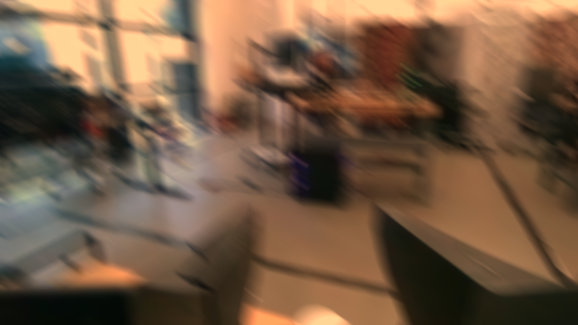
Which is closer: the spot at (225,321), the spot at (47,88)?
the spot at (225,321)

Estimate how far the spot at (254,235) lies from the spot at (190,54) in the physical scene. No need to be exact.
5.5 m

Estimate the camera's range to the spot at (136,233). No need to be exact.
2.3 m

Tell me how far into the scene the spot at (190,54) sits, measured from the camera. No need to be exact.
5.0 m

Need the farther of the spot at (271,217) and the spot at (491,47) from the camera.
the spot at (491,47)

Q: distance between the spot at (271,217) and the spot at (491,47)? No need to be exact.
3.8 m

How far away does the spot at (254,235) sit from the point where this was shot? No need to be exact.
0.1 m

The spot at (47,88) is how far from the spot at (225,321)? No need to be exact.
2.3 m

